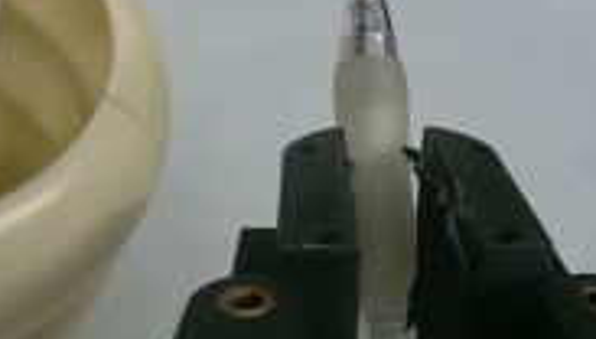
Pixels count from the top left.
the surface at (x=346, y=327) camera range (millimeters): 79
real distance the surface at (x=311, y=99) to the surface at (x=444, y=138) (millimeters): 170
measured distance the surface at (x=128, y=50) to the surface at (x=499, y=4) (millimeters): 279
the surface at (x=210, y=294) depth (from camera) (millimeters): 73
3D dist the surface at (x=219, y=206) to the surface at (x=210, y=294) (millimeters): 158
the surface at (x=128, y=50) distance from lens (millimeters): 121
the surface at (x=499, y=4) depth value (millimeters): 358
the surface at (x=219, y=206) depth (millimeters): 230
